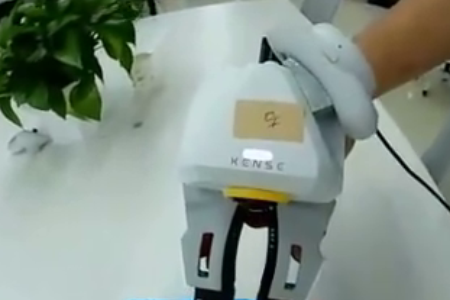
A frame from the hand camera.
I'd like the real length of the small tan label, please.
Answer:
About 2.5 cm.
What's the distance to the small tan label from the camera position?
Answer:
About 10.9 cm.
